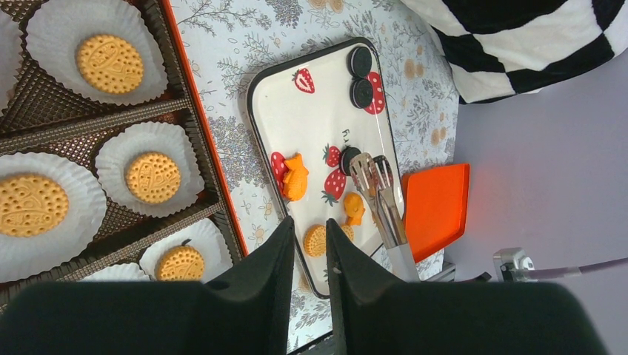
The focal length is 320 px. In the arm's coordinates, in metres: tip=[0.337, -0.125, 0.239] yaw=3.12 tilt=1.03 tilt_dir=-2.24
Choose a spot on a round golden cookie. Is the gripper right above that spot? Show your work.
Round golden cookie: pixel (33, 197)
Spot straight below the gripper: (153, 181)
Gap right in the image ~ -0.086 m
Gap up in the image ~ -0.005 m
Image right, in the arm's axes = (cos(yaw), sin(yaw)) = (cos(3.12), sin(3.12)) = (-1.000, 0.022)
Image up, in the arm's axes = (-sin(yaw), cos(yaw)) = (-0.022, -1.000)
Move = gap right * image right + gap up * image up = -0.086 * (-1.000, 0.022) + (-0.005) * (-0.022, -1.000) = (0.086, 0.003) m
Target = tip + move = (0.337, -0.125) + (0.086, 0.003) = (0.423, -0.122) m
Length of the move = sqrt(0.086**2 + 0.003**2) = 0.086 m
Lined up (within 0.02 m)? 0.086 >= 0.02, so no
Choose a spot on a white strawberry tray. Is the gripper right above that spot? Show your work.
White strawberry tray: pixel (308, 122)
Spot straight below the gripper: (153, 181)
Gap right in the image ~ 0.211 m
Gap up in the image ~ 0.067 m
Image right, in the arm's axes = (cos(yaw), sin(yaw)) = (cos(3.12), sin(3.12)) = (-1.000, 0.022)
Image up, in the arm's axes = (-sin(yaw), cos(yaw)) = (-0.022, -1.000)
Move = gap right * image right + gap up * image up = 0.211 * (-1.000, 0.022) + 0.067 * (-0.022, -1.000) = (-0.212, -0.062) m
Target = tip + move = (0.337, -0.125) + (-0.212, -0.062) = (0.125, -0.187) m
Length of the move = sqrt((-0.212)**2 + (-0.062)**2) = 0.221 m
Lined up (within 0.02 m)? 0.221 >= 0.02, so no
